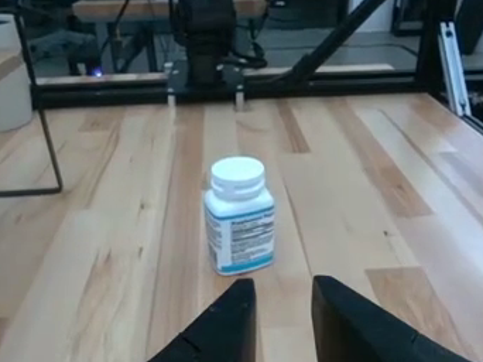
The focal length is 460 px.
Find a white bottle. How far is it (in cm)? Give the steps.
Position in the image: (237, 197)
Edges: (205, 218), (273, 212)
Apparent size = √((273 − 205)² + (218 − 212)²) = 68 px
Real size ≈ 5.0 cm
Depth = focal length × real size / apparent size = 460 × 5.0 / 68 = 33.8 cm
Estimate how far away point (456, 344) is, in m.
0.298
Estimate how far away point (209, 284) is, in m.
0.356
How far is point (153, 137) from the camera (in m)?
0.614
